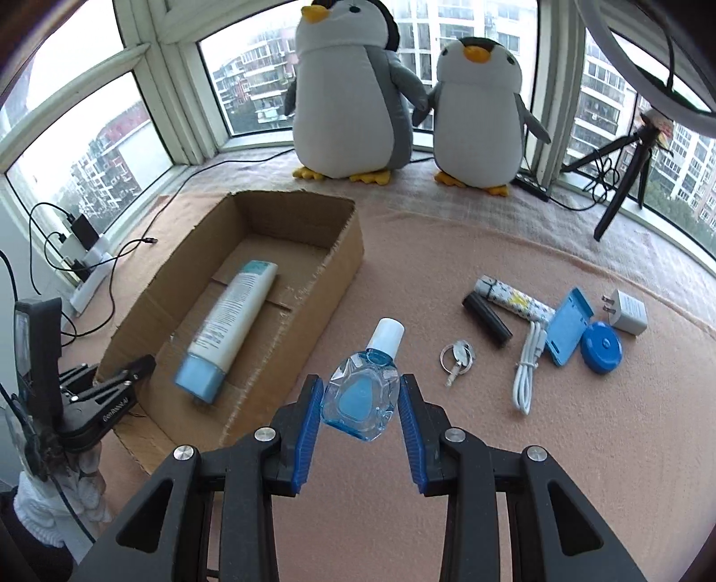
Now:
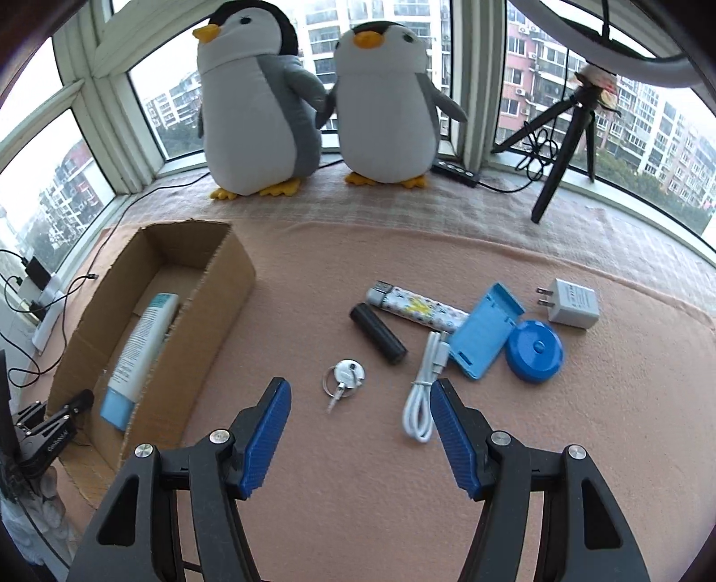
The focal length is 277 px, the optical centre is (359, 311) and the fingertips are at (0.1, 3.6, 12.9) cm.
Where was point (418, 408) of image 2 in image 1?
[523, 386]
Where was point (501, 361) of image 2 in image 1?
[578, 353]
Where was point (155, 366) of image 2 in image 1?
[285, 331]
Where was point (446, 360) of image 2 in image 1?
[544, 346]
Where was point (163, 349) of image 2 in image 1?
[289, 314]
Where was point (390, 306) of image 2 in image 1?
[495, 297]
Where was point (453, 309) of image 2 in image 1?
[544, 305]
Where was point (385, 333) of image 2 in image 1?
[495, 319]
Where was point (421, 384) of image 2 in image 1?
[526, 365]
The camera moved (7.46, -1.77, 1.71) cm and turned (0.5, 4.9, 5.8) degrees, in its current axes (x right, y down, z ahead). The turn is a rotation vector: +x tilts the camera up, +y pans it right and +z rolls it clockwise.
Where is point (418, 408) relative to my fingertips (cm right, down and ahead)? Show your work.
In image 1: (523, 386)
Lens distortion: too large to triangulate
Depth by eye ≈ 16.6 cm
Right of the camera ≈ 3.7 cm
Down from the camera ≈ 6.2 cm
From the fingertips = (right, down, depth) − fingertips = (3.7, 6.2, 16.6) − (0.1, 3.6, 12.9) = (3.6, 2.6, 3.7) cm
Between the fingers? no
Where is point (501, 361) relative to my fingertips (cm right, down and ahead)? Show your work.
In image 1: (578, 353)
Lens distortion: too large to triangulate
Depth by eye ≈ 18.9 cm
Right of the camera ≈ 10.9 cm
Down from the camera ≈ 3.8 cm
From the fingertips = (right, down, depth) − fingertips = (10.9, 3.8, 18.9) − (0.1, 3.6, 12.9) = (10.8, 0.2, 6.0) cm
Between the fingers? no
